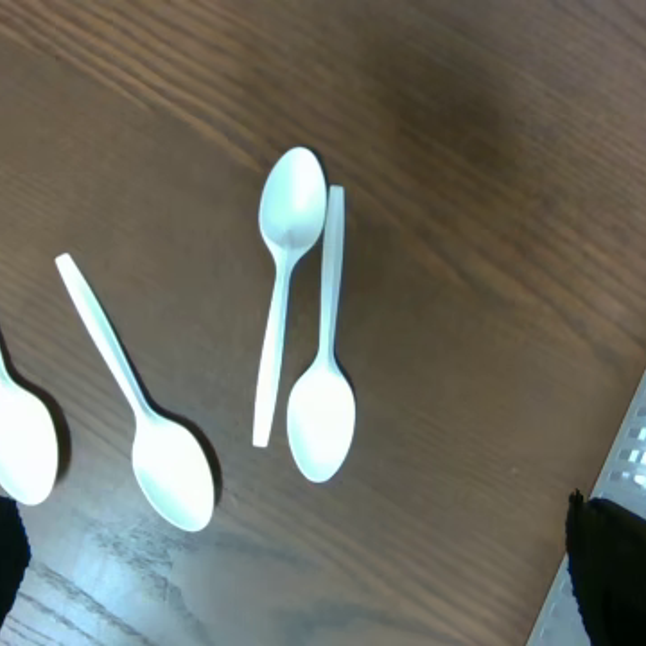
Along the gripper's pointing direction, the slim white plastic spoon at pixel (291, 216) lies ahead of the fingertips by 25 cm.
